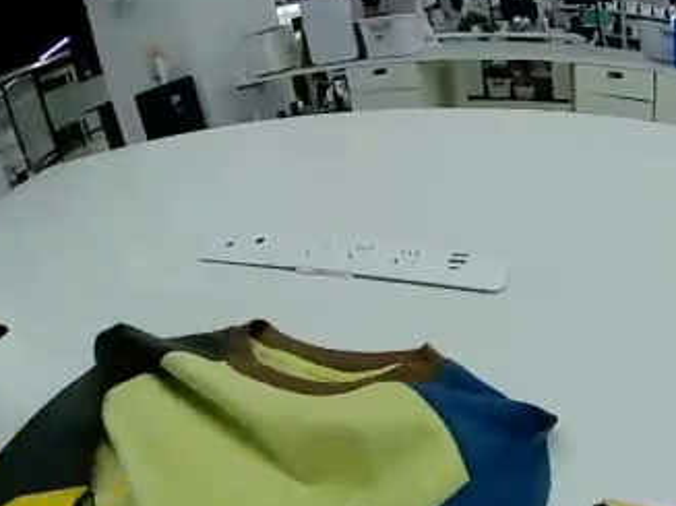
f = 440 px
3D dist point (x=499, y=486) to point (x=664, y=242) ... 287 millimetres.
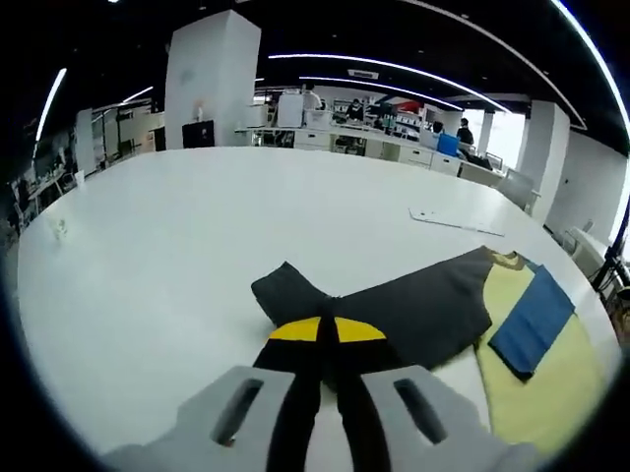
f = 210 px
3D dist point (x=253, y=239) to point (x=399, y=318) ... 226 millimetres.
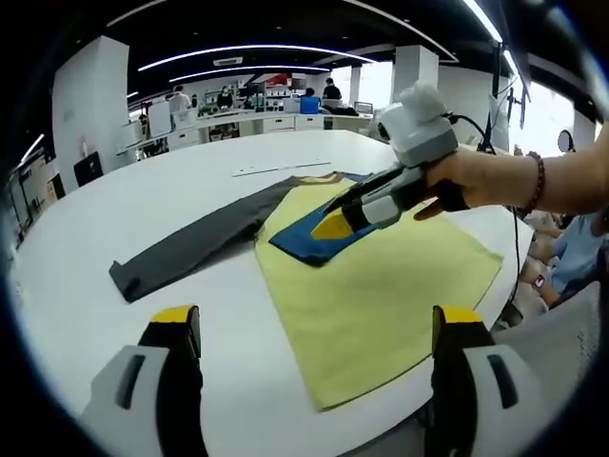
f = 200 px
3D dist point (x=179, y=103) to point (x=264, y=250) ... 4496 millimetres.
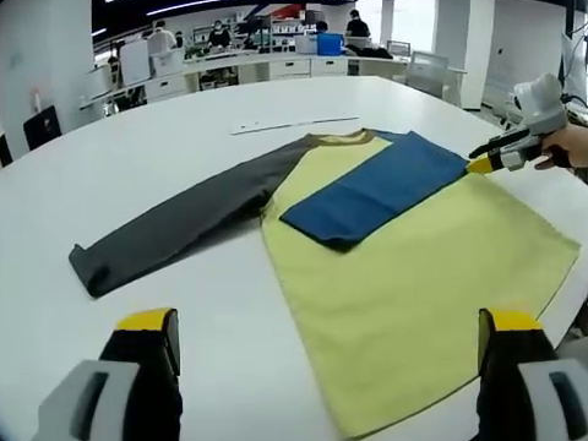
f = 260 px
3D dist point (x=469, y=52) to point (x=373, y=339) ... 4723 millimetres.
